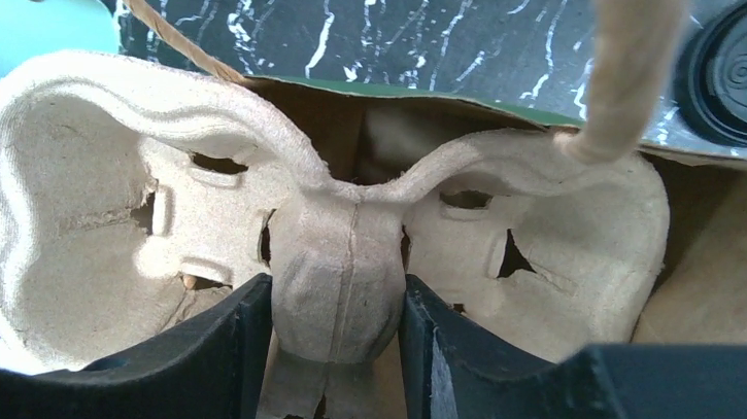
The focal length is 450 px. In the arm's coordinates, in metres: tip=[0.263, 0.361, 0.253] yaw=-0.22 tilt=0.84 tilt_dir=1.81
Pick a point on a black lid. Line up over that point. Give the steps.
Black lid: pixel (733, 84)
Spot straight below the gripper: (332, 283)
Error right in the image ≈ 0.150 m
Error up in the image ≈ 0.084 m
Image right, in the arm's axes = (cos(yaw), sin(yaw)) = (cos(-0.22), sin(-0.22)) = (0.976, -0.218)
Image up, in the arm's axes = (-sin(yaw), cos(yaw)) = (0.218, 0.976)
Move = error right × image right + error up × image up = 0.150 × (0.976, -0.218) + 0.084 × (0.218, 0.976) = (0.165, 0.049) m
Target = tip + move = (0.263, 0.361) + (0.165, 0.049) = (0.428, 0.410) m
Distance to move = √(0.165² + 0.049²) = 0.172 m
Lined up already (within 0.02 m)? 0.172 ≥ 0.02, so no
